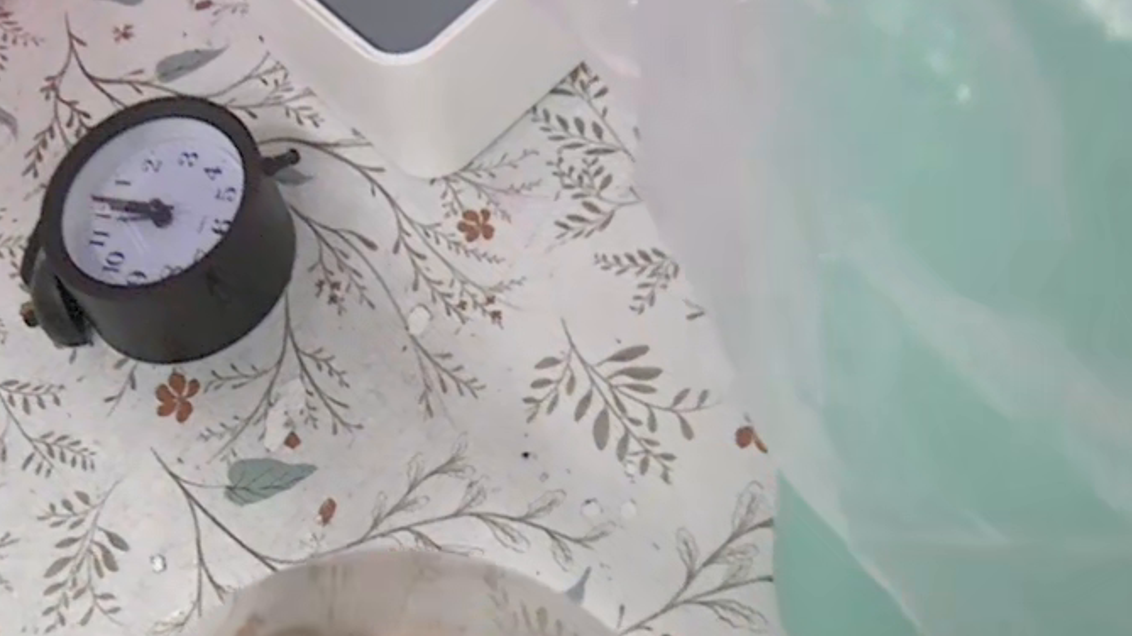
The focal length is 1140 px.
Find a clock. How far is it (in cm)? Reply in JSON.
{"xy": [161, 254], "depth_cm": 40.2}
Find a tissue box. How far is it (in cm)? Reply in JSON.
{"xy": [432, 43], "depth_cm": 39.0}
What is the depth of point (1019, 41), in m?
0.089
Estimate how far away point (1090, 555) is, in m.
0.117
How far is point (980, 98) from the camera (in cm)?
9.3
